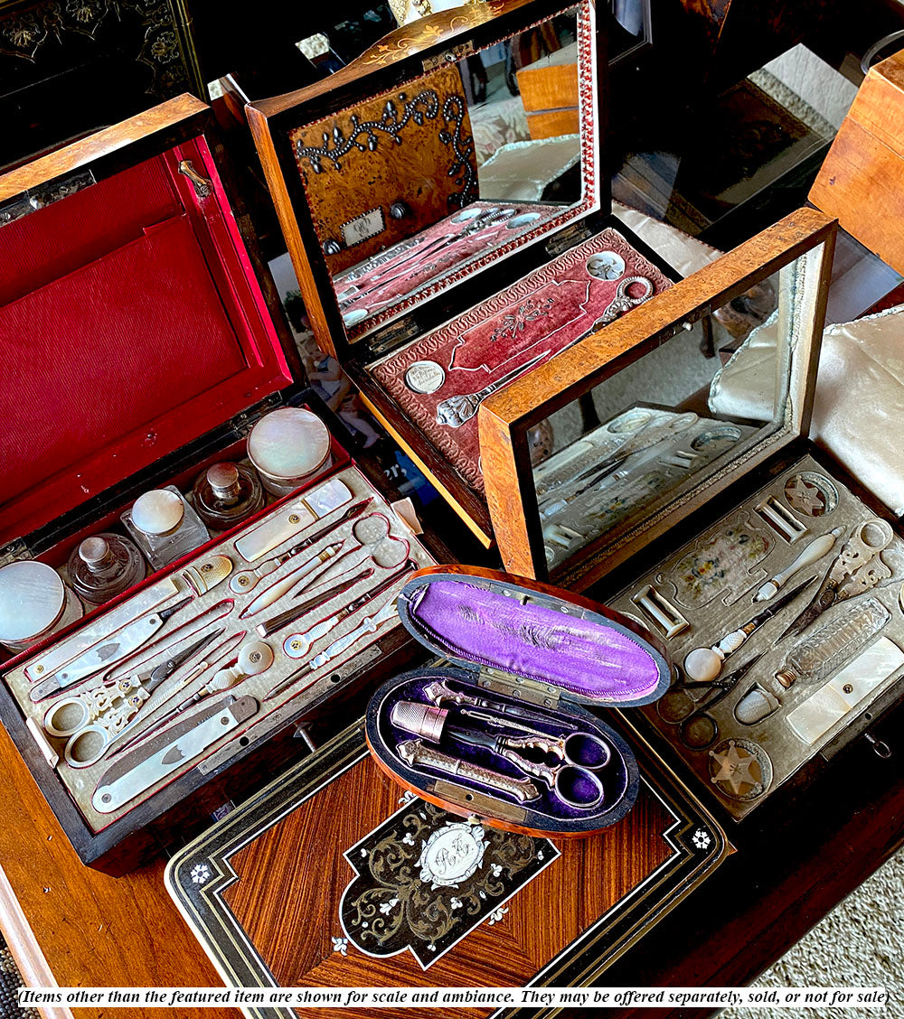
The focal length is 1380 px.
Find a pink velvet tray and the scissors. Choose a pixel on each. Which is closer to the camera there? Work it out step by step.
Pink velvet tray: pixel (512, 340), depth ≈ 73.4 cm
Scissors: pixel (103, 707), depth ≈ 65.4 cm
Comparison: 65.4 < 73.4
Closer to the camera: scissors
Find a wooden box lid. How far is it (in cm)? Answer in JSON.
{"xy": [390, 885], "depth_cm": 61.6}
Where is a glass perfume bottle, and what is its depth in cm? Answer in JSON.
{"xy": [164, 526], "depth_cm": 67.8}
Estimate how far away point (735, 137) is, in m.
0.854
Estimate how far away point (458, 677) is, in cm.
63.4
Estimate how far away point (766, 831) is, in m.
0.665
